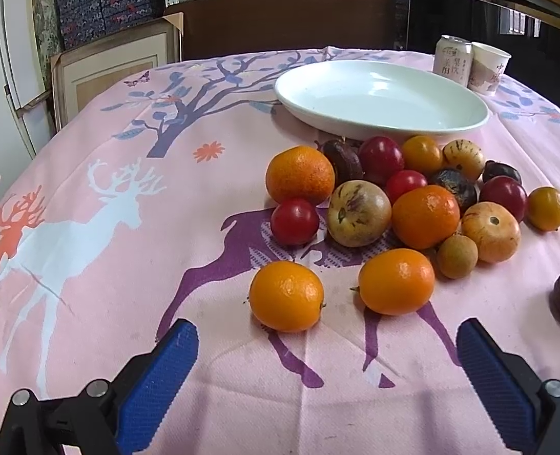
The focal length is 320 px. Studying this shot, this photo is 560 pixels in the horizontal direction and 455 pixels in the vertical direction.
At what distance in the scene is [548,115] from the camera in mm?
346

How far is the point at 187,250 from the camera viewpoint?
20.8cm

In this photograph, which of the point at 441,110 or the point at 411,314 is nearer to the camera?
the point at 411,314

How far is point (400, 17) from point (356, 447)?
1325 millimetres

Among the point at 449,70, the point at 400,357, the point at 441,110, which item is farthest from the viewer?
the point at 449,70

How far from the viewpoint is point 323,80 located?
40.3cm

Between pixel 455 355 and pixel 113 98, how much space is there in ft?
1.988

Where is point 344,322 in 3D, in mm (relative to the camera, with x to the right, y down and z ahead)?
(34, 51, 161)

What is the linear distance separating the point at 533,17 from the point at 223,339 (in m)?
1.553

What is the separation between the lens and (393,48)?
3.439ft

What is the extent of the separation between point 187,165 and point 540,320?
312mm

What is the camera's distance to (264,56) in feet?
1.830

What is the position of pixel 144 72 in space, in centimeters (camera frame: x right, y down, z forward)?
(-30.6, -33.3, 58.4)

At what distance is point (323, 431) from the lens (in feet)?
0.390

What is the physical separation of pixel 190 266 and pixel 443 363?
160 millimetres

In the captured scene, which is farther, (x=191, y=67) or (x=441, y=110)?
(x=191, y=67)

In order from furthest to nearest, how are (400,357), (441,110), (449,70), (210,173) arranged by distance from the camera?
1. (449,70)
2. (441,110)
3. (210,173)
4. (400,357)

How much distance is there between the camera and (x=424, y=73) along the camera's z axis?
392 mm

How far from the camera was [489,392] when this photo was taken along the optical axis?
0.235ft

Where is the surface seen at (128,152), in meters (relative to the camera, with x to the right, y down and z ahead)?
(-0.173, -0.083, 0.320)

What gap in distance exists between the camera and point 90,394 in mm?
65

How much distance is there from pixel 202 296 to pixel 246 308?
0.028 m

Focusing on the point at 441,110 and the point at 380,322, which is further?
the point at 441,110
